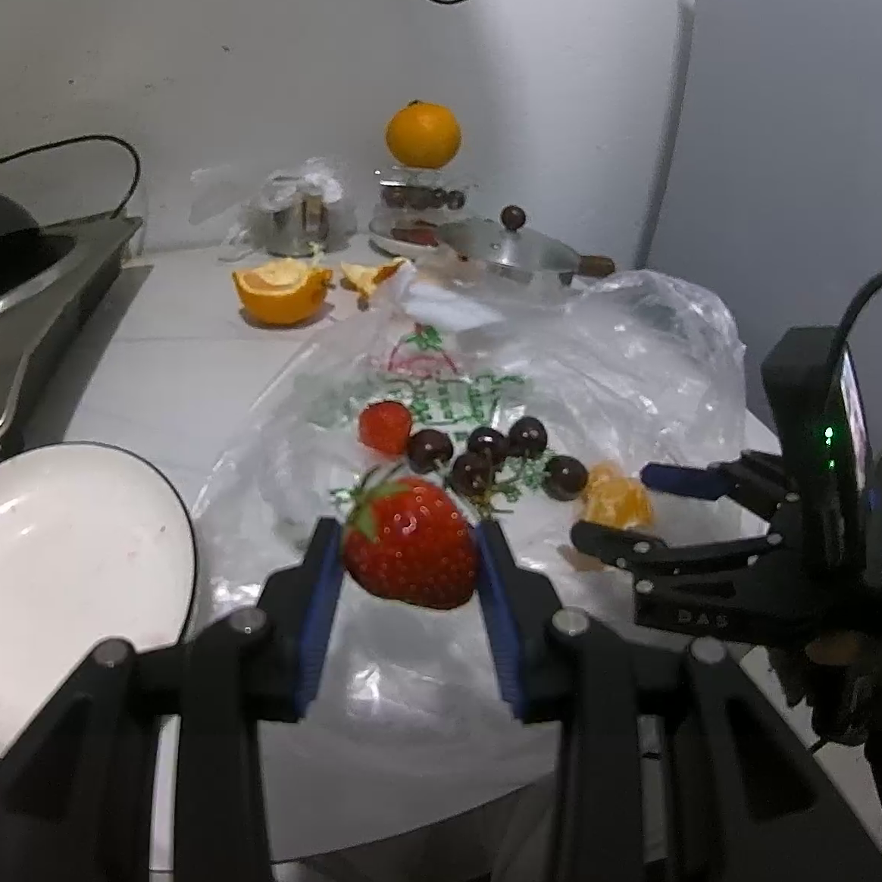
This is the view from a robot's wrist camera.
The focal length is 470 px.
### Could a parallel gripper set to 2 inches close around the strawberry at (406, 545)?
Yes

### How much distance lies between the strawberry at (406, 545) and the whole orange at (423, 136), point to point in inches?
21.1 inches

### I'm trying to tell which is farther from the camera, the strawberry at (406, 545) or the whole orange at (423, 136).
The whole orange

